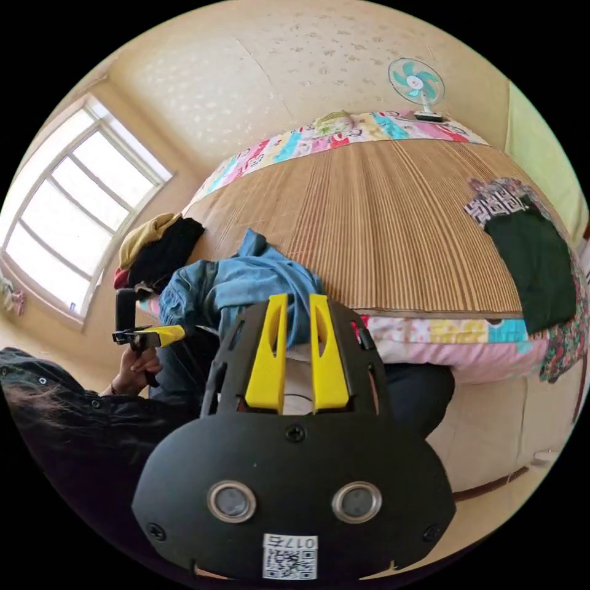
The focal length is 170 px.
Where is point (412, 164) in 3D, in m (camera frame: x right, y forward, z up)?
(0.426, 0.416, 0.496)

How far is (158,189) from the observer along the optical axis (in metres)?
1.32

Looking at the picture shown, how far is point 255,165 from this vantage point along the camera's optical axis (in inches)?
38.35

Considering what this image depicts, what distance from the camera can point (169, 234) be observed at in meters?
0.66

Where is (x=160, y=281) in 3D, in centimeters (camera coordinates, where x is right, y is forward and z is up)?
(-64.1, 67.0, 9.4)

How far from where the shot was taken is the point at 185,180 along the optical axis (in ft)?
5.04

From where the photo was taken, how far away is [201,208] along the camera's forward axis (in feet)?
3.40

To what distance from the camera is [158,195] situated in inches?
52.22

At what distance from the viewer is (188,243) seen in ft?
2.42

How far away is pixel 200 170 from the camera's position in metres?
1.60

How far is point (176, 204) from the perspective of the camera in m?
1.52
